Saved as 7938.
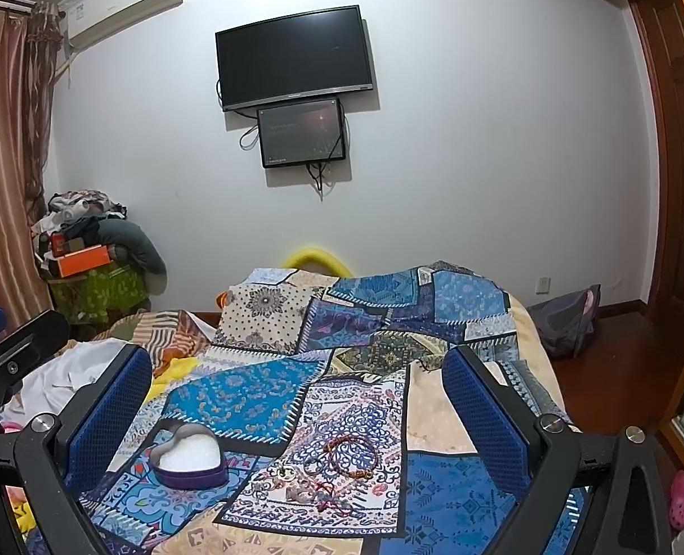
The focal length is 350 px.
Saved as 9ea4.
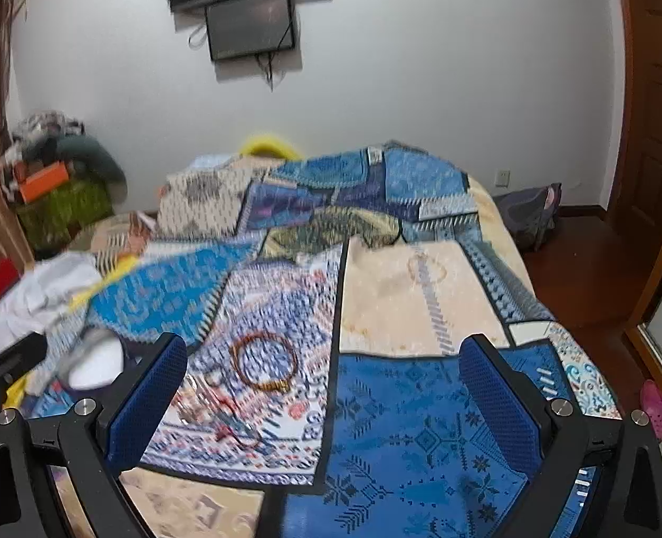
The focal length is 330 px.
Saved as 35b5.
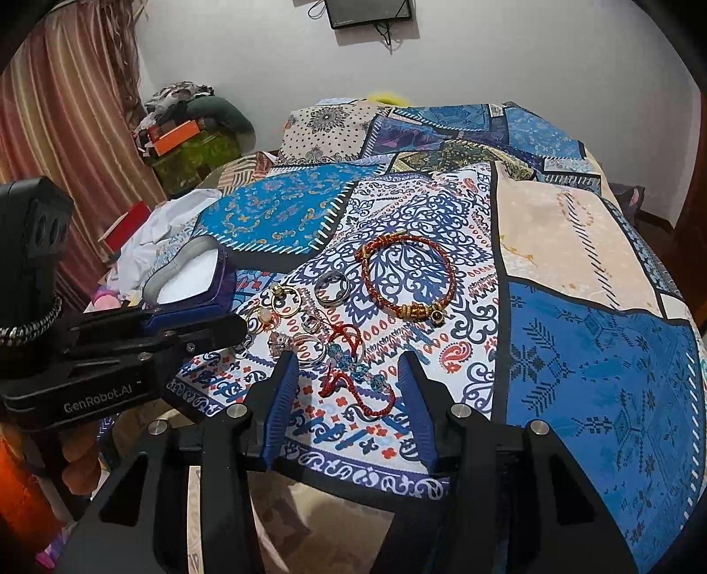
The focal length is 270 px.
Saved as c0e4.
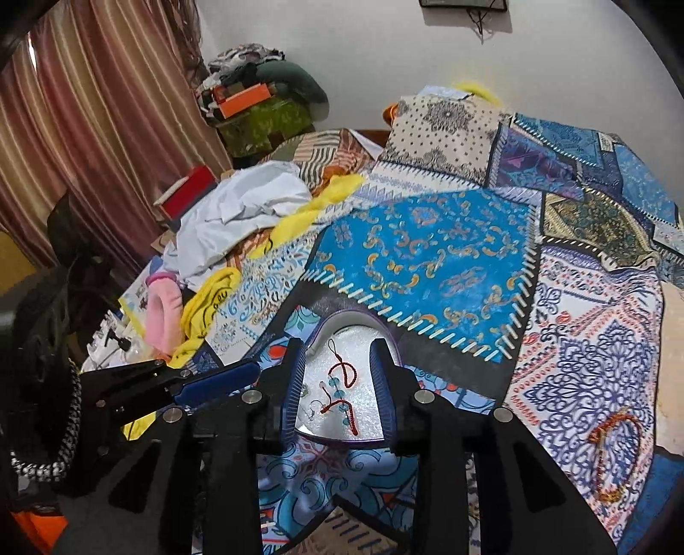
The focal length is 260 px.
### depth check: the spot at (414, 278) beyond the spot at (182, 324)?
no

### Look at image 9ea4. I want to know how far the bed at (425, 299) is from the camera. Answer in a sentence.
Along the camera's viewing axis, the bed at (425, 299) is 36 centimeters out.

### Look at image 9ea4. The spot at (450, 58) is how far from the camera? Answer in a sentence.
The spot at (450, 58) sits 123 centimeters from the camera.

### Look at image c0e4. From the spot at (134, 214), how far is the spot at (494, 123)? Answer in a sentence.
The direct distance between the spot at (134, 214) and the spot at (494, 123) works out to 176 centimeters.

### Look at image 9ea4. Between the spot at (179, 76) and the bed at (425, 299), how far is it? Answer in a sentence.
From the bed at (425, 299) to the spot at (179, 76) it is 159 centimeters.

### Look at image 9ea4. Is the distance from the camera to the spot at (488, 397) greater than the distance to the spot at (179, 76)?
no

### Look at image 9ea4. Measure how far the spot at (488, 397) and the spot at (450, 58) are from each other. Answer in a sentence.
The distance of the spot at (488, 397) from the spot at (450, 58) is about 161 centimeters.

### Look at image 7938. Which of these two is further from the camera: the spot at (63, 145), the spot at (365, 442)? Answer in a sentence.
As for the spot at (63, 145) and the spot at (365, 442), the farther away is the spot at (63, 145).

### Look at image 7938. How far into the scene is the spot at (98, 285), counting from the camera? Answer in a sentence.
The spot at (98, 285) is at a depth of 143 centimeters.

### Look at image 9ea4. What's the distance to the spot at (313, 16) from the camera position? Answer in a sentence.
The spot at (313, 16) sits 114 centimeters from the camera.

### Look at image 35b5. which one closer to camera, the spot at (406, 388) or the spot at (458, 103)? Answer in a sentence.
Weighing the spot at (406, 388) against the spot at (458, 103) for camera distance, the nearer is the spot at (406, 388).

